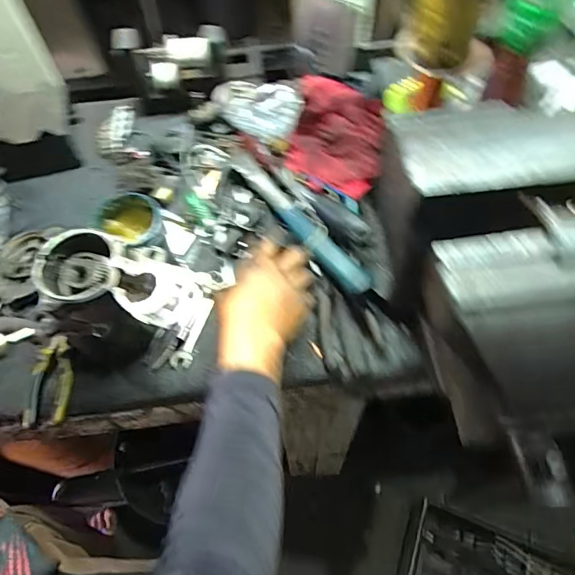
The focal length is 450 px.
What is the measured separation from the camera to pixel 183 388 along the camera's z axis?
23.21 inches

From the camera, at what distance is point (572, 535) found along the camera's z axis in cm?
112.8

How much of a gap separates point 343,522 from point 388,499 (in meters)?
0.15

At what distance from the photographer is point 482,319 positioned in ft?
1.06

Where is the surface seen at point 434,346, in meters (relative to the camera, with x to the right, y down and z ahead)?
(0.175, 0.070, 0.538)

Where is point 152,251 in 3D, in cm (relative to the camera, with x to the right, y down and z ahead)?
(-16.1, -4.3, 53.9)

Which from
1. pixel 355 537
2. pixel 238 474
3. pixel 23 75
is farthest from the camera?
pixel 355 537

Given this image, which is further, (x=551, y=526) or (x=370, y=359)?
(x=551, y=526)

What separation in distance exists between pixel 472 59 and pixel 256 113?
1.130 feet

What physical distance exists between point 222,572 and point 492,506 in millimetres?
1113

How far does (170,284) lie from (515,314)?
311 millimetres

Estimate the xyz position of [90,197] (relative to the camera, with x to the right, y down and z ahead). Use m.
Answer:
(-0.312, -0.142, 0.715)

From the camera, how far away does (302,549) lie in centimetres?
127.5

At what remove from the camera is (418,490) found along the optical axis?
1.23m

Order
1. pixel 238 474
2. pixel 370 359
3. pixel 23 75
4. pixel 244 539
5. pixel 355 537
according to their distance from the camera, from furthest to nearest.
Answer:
pixel 355 537 > pixel 23 75 > pixel 370 359 > pixel 238 474 > pixel 244 539

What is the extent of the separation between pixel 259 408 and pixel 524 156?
1.001 ft

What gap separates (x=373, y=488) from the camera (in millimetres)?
1280

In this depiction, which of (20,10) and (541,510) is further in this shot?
(541,510)

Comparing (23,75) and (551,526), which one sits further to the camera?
(551,526)

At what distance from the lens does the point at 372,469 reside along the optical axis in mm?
1300

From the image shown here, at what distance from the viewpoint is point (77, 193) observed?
72.5cm

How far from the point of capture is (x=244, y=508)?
12.03 inches

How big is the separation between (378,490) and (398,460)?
0.335 ft
